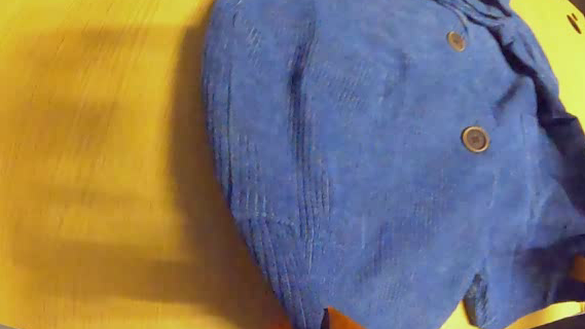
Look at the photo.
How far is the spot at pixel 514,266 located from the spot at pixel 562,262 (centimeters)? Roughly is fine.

Approximately 8 centimetres.

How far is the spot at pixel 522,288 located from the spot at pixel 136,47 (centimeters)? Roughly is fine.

Approximately 37 centimetres.

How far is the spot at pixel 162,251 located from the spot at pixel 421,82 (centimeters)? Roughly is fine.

Approximately 22 centimetres.

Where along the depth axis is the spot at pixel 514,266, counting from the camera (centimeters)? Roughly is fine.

Approximately 23 centimetres.

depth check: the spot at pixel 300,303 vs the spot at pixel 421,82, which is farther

The spot at pixel 421,82.

